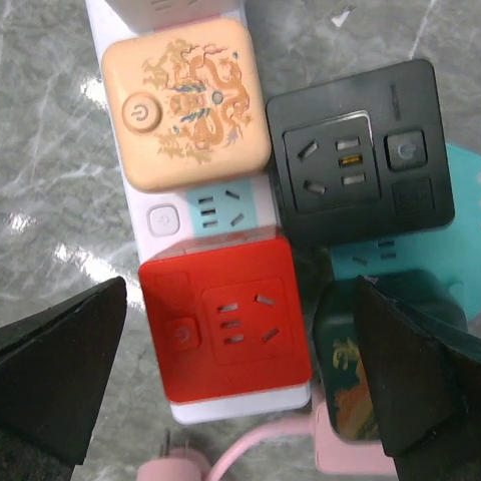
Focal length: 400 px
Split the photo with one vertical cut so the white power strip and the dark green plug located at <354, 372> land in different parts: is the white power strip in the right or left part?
left
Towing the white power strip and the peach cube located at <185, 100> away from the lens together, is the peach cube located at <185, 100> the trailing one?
yes
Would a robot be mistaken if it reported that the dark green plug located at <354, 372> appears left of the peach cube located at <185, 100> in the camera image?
yes
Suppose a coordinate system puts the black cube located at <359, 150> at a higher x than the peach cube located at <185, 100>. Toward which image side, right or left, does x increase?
right
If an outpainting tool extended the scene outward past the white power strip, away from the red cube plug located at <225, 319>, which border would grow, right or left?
left
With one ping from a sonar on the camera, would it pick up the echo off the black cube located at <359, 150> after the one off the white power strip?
no
